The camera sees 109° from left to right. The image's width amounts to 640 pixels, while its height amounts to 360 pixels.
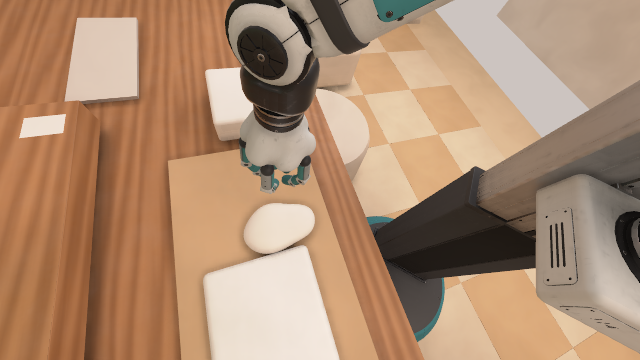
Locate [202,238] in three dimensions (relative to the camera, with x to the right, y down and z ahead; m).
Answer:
(-0.288, 0.143, 0.562)

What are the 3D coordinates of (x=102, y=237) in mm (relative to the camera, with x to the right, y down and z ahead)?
(-510, 135, 538)

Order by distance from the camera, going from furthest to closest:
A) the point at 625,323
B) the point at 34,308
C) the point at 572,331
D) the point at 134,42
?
1. the point at 572,331
2. the point at 134,42
3. the point at 34,308
4. the point at 625,323

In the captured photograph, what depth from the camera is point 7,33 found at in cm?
74.7

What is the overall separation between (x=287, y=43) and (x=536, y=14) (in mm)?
4142

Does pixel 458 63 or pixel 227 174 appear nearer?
pixel 227 174

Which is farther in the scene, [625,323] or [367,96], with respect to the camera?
[367,96]

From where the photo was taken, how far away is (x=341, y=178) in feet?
2.36

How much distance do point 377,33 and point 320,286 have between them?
54.2 centimetres

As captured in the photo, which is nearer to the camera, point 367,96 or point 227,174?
point 227,174

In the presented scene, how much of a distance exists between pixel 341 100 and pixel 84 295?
4.407ft

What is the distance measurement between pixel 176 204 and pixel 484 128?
243.4 cm

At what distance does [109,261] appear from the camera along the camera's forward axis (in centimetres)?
51.9

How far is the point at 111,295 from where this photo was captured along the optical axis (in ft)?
1.62

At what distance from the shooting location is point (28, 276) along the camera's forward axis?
0.40 m

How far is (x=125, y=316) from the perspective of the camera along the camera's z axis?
48.2cm

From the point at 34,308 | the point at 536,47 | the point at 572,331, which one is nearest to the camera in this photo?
the point at 34,308

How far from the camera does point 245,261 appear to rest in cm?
55.5

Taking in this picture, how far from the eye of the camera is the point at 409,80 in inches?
85.75

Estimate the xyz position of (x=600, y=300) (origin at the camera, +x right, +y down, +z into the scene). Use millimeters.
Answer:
(334, 143, 273)

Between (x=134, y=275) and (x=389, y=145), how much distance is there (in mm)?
1657

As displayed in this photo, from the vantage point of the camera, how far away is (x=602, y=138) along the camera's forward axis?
338 mm

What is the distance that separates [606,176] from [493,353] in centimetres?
139.3
